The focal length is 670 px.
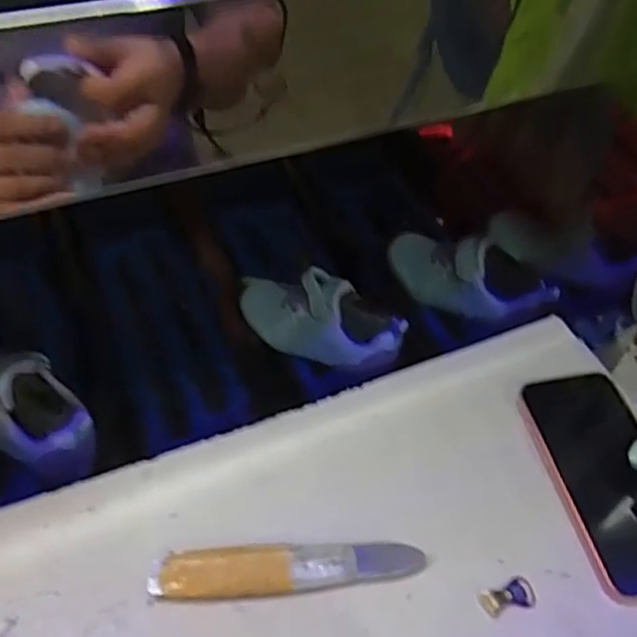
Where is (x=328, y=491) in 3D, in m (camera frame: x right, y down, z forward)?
(0.007, 0.118, 0.461)

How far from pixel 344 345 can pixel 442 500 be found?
16.8 cm

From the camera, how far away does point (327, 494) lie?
45.9 centimetres

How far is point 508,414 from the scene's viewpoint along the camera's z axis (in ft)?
1.66

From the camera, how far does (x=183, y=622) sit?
406 millimetres

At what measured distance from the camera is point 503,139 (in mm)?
781

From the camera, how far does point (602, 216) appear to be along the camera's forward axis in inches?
30.48

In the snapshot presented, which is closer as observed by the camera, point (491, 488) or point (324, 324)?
point (491, 488)

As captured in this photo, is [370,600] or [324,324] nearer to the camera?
[370,600]

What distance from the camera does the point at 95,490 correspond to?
0.46 metres

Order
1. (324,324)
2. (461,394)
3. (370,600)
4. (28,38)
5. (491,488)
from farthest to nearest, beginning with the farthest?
1. (28,38)
2. (324,324)
3. (461,394)
4. (491,488)
5. (370,600)

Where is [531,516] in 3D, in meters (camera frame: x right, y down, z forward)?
(0.145, 0.134, 0.458)

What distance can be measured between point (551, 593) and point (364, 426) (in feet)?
0.54

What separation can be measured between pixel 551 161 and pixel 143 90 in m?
0.43

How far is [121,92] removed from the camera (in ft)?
1.72

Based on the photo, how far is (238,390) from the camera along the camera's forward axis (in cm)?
60.3

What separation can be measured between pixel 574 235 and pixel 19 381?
0.54 m

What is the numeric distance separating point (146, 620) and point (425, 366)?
0.28m

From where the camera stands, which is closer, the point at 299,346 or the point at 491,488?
the point at 491,488

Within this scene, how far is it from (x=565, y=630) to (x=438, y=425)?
6.09 inches

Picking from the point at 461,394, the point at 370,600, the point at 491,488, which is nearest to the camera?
the point at 370,600

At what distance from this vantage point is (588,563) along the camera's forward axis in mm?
437

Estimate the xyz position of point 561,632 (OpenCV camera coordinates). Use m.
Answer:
(0.149, 0.193, 0.414)
